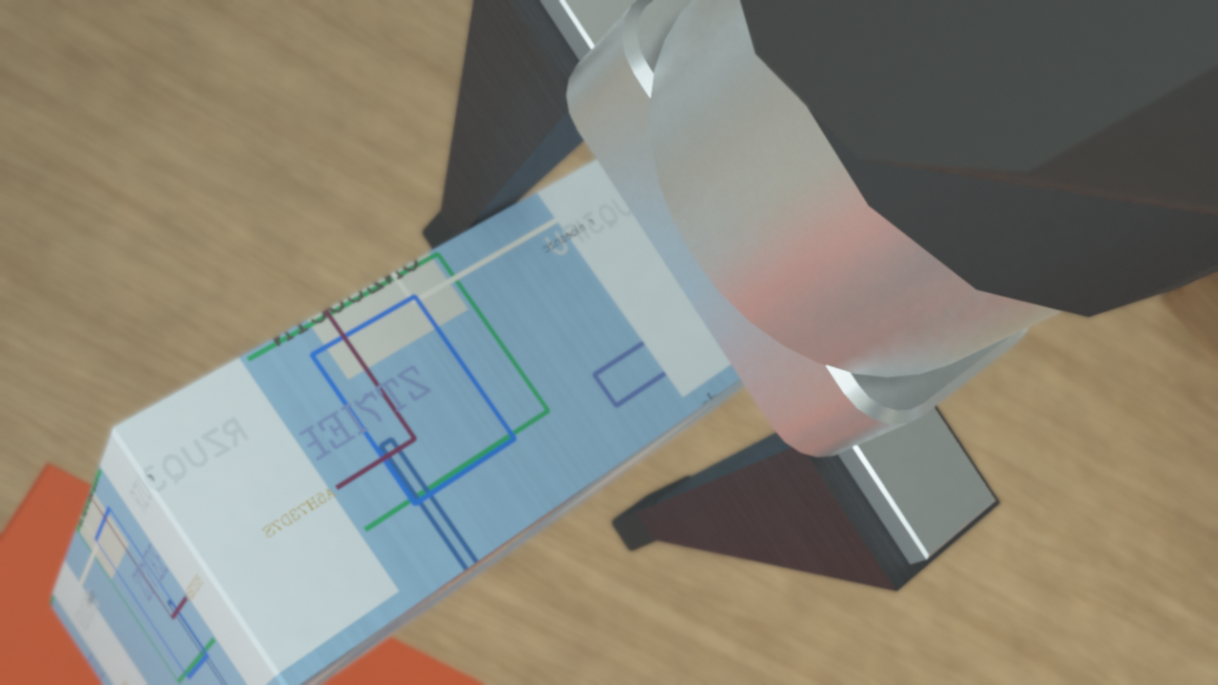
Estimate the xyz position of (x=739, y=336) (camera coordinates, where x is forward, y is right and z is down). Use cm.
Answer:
(27.2, 2.2, -0.1)

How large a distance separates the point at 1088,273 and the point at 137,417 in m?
0.186

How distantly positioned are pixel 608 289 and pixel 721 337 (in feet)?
0.288

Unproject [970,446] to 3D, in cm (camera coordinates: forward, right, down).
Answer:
(215.8, 48.1, 13.9)

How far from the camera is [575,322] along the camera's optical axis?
0.354 m

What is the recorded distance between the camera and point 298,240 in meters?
1.843

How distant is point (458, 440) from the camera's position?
33.3 cm

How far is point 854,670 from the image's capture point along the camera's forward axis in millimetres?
1876

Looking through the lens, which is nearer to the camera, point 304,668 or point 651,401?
point 304,668

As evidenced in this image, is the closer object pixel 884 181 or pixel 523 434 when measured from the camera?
pixel 884 181

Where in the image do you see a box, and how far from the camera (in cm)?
(386, 449), 32.7 cm

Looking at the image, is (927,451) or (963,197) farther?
(927,451)

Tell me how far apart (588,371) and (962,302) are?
13.8cm

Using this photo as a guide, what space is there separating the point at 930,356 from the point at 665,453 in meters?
1.678

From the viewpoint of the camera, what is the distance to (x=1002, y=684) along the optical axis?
196.5 cm

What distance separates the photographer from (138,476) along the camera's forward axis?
30.8cm

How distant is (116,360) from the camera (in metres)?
1.661

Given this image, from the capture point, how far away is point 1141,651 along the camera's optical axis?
6.893ft
